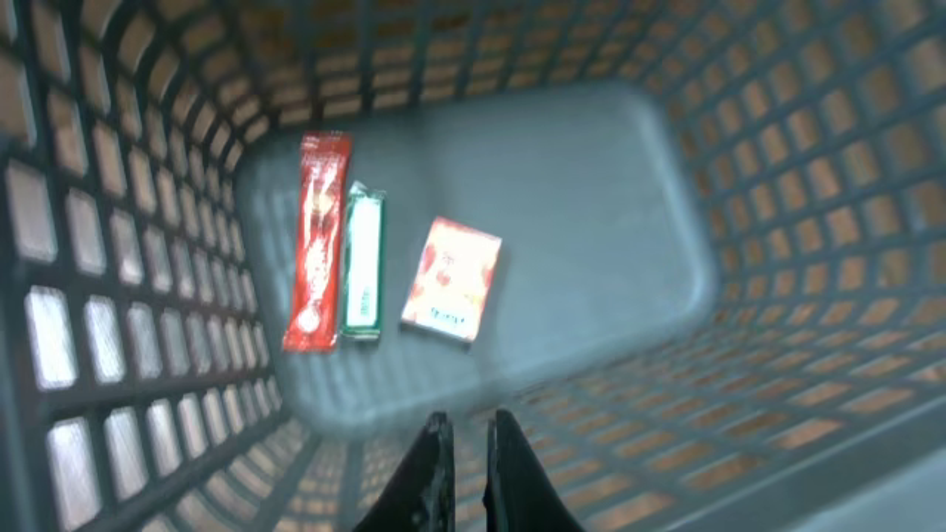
Guess the length of the green snack packet at column 362, row 287.
Options: 10cm | 3cm | 6cm
10cm
Depth to the red packet at column 445, row 305, please.
Options: 16cm | 62cm | 31cm | 8cm
31cm
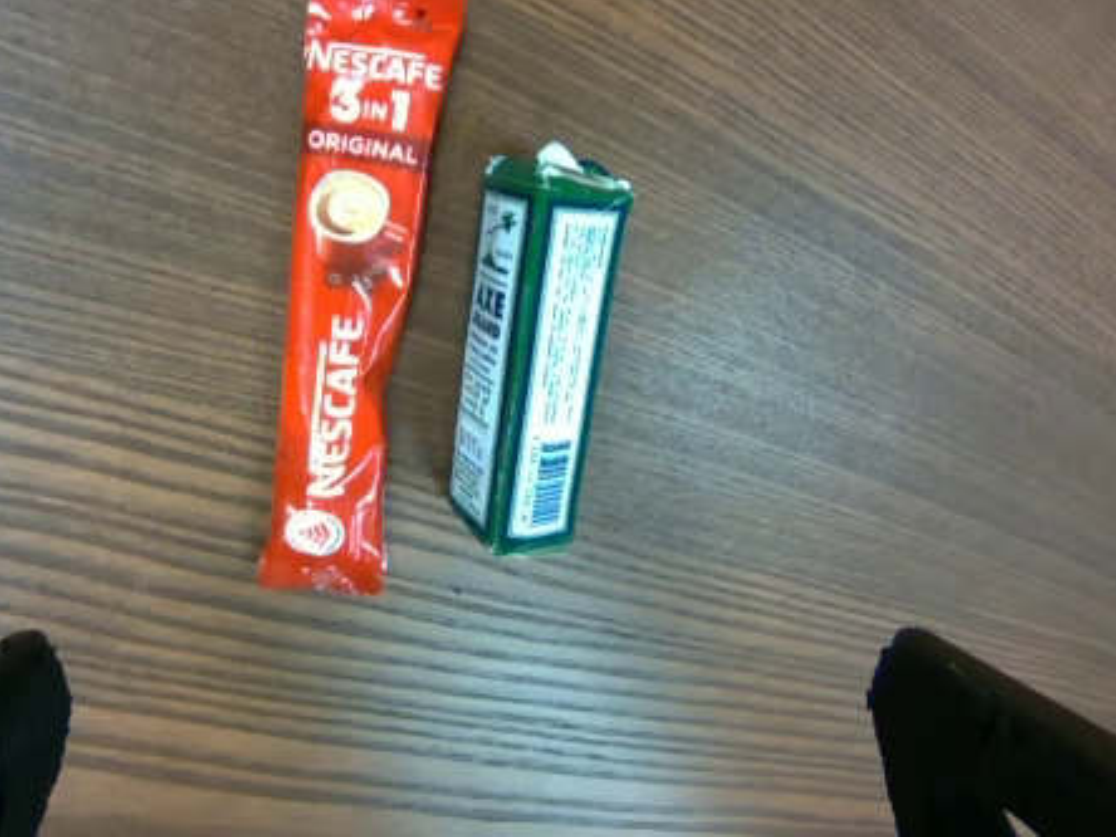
Guess the length of the green box.
Options: 5cm | 21cm | 2cm | 10cm
10cm
Depth to the packet at column 385, row 8, please.
Options: 35cm | 18cm | 9cm
18cm
